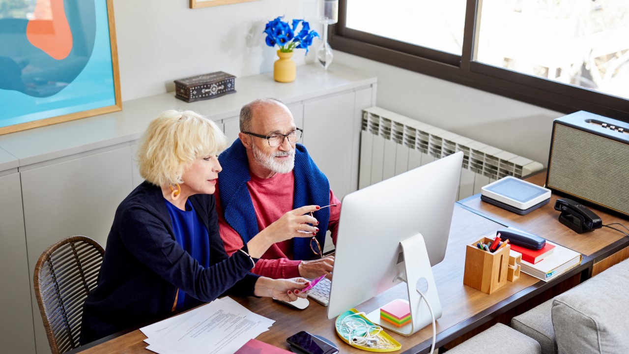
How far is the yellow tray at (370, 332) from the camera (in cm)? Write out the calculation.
Endpoints: (343, 312), (392, 351)
True size ≈ 18.0 cm
Apparent size = √((392 − 343)² + (351 − 312)²) = 63 px
Focal length ≈ 640 px
Distance from the camera = focal length × true size ÷ apparent size = 640 × 18.0 ÷ 63 = 182.9 cm
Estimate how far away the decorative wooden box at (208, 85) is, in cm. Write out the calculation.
Endpoints: (175, 92), (235, 81)
True size ≈ 32.3 cm
Apparent size = √((235 − 175)² + (92 − 81)²) = 61 px
Distance from the camera = focal length × true size ÷ apparent size = 640 × 32.3 ÷ 61 = 338.9 cm
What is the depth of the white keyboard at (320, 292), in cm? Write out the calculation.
Endpoints: (328, 279), (316, 301)
True size ≈ 8.1 cm
Apparent size = √((328 − 316)² + (301 − 279)²) = 25 px
Distance from the camera = focal length × true size ÷ apparent size = 640 × 8.1 ÷ 25 = 207.4 cm
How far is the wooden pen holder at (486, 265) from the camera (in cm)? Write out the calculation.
Endpoints: (486, 237), (486, 293)
True size ≈ 18.2 cm
Apparent size = 293 − 237 = 56 px
Distance from the camera = focal length × true size ÷ apparent size = 640 × 18.2 ÷ 56 = 208.0 cm
